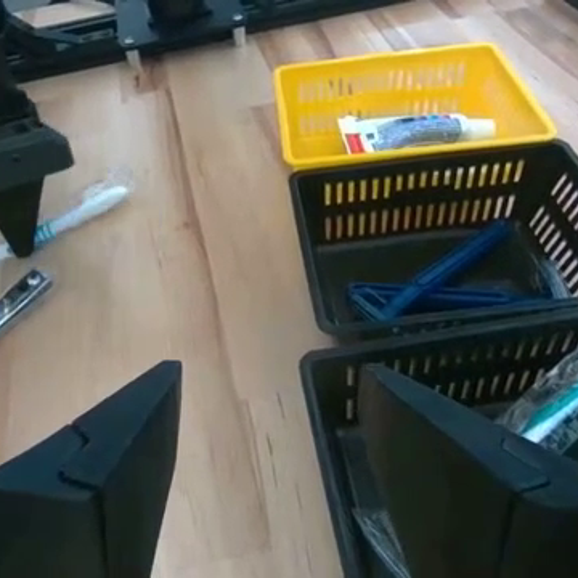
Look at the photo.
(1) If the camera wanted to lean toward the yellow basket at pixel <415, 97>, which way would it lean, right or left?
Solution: Right.
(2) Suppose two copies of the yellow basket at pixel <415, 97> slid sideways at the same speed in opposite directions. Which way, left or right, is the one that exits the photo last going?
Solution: Left.
